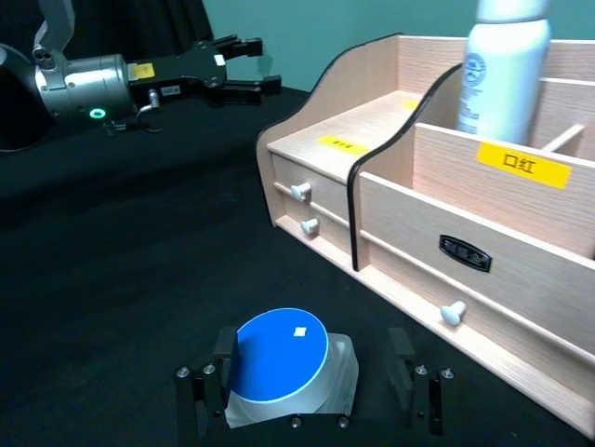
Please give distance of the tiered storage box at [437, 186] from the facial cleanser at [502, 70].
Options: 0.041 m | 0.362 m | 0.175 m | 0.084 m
0.084 m
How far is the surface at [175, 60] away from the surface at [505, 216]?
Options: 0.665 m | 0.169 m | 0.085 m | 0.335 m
0.335 m
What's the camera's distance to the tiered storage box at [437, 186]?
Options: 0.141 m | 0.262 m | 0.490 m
0.262 m
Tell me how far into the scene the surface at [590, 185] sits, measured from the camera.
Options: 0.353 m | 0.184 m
0.184 m
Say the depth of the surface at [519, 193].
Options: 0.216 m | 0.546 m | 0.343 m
0.216 m
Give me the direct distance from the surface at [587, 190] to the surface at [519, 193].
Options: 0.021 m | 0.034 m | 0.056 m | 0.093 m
0.034 m
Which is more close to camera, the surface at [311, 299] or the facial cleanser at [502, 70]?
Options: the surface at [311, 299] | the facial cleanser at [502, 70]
the facial cleanser at [502, 70]
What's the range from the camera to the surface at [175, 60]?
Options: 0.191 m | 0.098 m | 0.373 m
0.373 m
